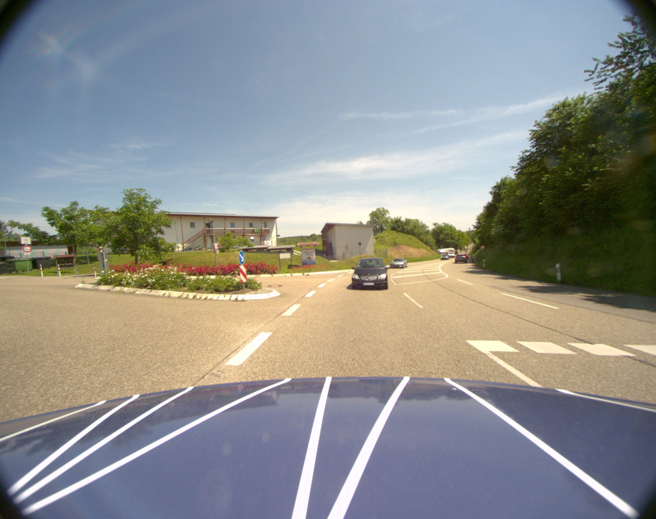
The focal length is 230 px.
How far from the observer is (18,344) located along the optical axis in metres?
4.64

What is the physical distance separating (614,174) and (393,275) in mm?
12952

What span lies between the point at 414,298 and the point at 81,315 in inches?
424

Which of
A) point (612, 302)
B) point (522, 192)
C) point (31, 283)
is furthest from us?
point (522, 192)

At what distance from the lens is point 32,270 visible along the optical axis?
71.0 feet

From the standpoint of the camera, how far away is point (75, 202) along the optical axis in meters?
27.0

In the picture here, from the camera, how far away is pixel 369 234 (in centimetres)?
4121

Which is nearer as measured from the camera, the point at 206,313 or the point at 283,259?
the point at 206,313

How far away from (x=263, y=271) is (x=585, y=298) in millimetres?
18027

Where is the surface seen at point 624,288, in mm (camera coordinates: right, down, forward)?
(12350, 1080, 9646)

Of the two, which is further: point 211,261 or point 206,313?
point 211,261

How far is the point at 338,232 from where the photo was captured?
40838 mm

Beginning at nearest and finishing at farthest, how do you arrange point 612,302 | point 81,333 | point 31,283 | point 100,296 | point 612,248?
1. point 81,333
2. point 612,302
3. point 100,296
4. point 612,248
5. point 31,283

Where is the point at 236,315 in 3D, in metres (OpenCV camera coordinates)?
(-2.83, 1.61, 7.04)

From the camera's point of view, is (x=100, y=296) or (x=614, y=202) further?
(x=614, y=202)

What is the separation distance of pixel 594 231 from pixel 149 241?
106 feet

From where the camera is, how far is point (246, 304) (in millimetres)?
8440

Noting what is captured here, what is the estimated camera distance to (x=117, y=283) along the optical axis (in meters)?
11.5

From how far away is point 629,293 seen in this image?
830cm

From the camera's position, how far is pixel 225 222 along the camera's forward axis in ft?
146

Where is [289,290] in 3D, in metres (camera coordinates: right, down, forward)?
(-2.09, 1.47, 12.10)

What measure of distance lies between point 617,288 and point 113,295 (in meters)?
21.7

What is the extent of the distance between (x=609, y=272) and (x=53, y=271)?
135 ft
